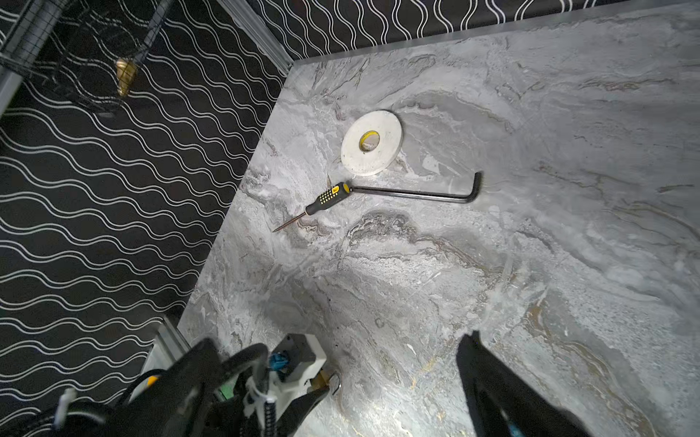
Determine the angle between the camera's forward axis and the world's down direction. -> 35 deg.
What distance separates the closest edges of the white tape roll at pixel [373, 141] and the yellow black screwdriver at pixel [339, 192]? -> 3 centimetres.
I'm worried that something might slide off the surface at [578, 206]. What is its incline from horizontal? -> 0 deg.
